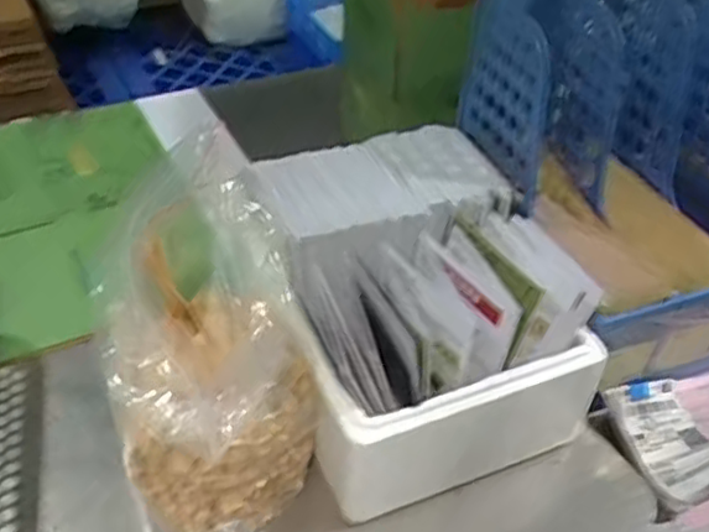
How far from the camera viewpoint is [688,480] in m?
0.657

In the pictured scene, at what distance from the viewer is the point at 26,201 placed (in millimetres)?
878

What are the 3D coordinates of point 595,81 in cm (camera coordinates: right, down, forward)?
(20.9, -16.0, 67.8)

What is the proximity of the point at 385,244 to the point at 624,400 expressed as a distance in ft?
0.877

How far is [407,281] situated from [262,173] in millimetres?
169

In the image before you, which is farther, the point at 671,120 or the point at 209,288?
the point at 671,120

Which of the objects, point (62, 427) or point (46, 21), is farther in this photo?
point (46, 21)

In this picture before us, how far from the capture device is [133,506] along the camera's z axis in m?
0.623

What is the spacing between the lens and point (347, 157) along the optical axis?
2.253 feet

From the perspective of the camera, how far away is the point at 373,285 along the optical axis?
58.9 centimetres

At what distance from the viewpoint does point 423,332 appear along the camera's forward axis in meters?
0.594

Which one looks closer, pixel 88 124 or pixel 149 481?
pixel 149 481

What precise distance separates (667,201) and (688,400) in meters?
0.186

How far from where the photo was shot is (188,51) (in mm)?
2129

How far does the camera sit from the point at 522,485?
65.6 cm

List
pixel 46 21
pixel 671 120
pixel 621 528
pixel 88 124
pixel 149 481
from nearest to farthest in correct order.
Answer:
1. pixel 149 481
2. pixel 621 528
3. pixel 671 120
4. pixel 88 124
5. pixel 46 21

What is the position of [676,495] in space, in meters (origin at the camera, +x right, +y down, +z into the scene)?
(0.268, 0.191, 0.648)

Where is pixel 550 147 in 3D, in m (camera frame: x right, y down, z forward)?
(0.179, -0.108, 0.716)

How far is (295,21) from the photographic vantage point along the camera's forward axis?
2002mm

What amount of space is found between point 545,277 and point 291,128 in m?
0.505

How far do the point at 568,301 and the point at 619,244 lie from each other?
0.081 m

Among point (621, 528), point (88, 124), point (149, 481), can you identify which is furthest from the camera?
point (88, 124)

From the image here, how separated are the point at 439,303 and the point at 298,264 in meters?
0.116
